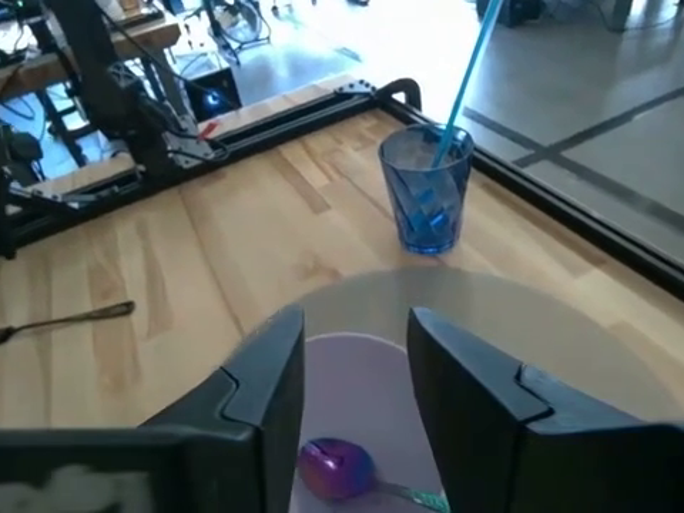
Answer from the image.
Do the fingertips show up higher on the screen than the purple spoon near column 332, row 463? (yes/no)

Yes.

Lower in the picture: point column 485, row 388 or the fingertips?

Point column 485, row 388.

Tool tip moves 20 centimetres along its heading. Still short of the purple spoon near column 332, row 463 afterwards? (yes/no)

No.

